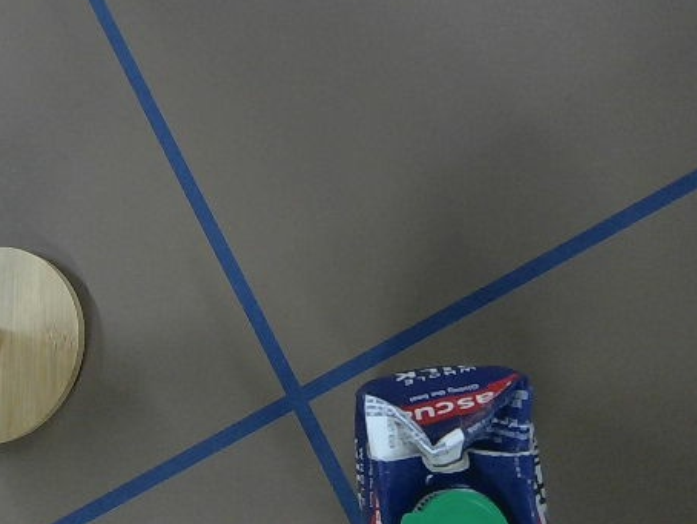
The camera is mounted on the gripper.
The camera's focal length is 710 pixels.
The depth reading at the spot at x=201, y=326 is forty-five centimetres.
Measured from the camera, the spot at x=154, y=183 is forty-seven centimetres away.
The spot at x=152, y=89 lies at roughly forty-eight centimetres from the camera.
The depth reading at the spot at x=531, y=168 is forty-five centimetres.
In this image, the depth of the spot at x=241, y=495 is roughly forty-three centimetres.
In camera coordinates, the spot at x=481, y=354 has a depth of forty-three centimetres.
